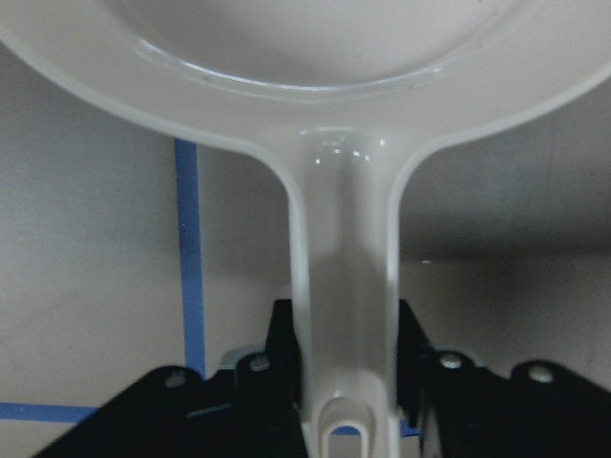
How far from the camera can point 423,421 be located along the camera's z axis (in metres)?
0.106

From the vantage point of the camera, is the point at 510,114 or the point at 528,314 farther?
the point at 528,314

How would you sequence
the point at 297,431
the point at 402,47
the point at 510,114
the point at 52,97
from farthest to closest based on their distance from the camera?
1. the point at 52,97
2. the point at 402,47
3. the point at 510,114
4. the point at 297,431

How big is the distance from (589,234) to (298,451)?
18.8 cm

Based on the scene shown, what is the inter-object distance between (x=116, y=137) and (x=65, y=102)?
28 millimetres

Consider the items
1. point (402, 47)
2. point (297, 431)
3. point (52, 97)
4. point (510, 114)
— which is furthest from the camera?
point (52, 97)

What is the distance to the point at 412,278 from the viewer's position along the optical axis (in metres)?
0.216

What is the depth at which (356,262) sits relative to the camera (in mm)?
144

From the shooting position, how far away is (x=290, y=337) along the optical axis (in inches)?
5.09

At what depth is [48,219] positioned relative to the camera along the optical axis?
8.58 inches

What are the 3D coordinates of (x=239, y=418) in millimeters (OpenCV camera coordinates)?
(-13, 36, 88)

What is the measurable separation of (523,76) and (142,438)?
5.89 inches

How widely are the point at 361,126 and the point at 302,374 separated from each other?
0.079 m

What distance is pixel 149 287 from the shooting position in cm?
22.0

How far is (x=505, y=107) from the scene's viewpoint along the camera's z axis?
0.468ft

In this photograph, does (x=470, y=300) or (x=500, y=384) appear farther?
(x=470, y=300)

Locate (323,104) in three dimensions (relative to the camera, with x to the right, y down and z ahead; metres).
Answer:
(0.006, -0.045, 0.167)

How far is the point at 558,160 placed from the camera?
0.677 ft

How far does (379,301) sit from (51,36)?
4.99 inches

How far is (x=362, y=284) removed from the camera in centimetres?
14.4

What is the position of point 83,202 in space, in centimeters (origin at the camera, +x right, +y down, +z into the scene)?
(-10.4, -1.2, 21.6)

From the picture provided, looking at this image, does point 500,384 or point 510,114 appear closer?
point 500,384

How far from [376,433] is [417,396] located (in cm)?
3.3
